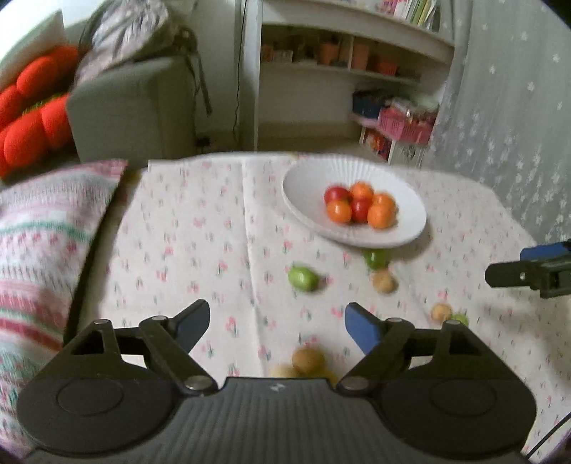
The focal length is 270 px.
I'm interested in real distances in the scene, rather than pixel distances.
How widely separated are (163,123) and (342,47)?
105.9cm

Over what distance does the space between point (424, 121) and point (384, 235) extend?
1133 millimetres

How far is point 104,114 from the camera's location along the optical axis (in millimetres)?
355

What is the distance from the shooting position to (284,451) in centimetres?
3.9

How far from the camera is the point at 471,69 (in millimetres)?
687

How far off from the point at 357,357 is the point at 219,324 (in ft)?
0.458

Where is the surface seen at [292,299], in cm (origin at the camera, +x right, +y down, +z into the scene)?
(1.7, 6.0, 27.8)

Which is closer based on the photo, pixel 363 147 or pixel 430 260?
pixel 430 260

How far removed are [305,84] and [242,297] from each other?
51.10 inches

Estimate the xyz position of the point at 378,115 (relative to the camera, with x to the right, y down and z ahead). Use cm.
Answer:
(53.1, -67.3, 120.5)

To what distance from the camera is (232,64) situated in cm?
101.4

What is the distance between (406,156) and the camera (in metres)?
1.220

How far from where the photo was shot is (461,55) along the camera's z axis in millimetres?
703

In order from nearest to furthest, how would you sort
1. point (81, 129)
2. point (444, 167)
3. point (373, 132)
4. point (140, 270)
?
point (140, 270), point (81, 129), point (444, 167), point (373, 132)

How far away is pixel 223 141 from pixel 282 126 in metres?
0.334

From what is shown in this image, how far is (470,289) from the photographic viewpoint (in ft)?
0.957

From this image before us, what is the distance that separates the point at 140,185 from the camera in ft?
1.358

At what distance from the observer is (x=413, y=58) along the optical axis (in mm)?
1060

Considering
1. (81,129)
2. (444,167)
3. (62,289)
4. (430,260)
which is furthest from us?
(444,167)

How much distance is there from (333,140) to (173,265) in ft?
4.427

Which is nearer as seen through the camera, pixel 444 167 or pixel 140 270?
pixel 140 270

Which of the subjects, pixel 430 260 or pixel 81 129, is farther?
pixel 81 129

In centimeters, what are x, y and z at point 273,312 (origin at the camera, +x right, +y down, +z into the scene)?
(-0.4, 7.0, 26.6)
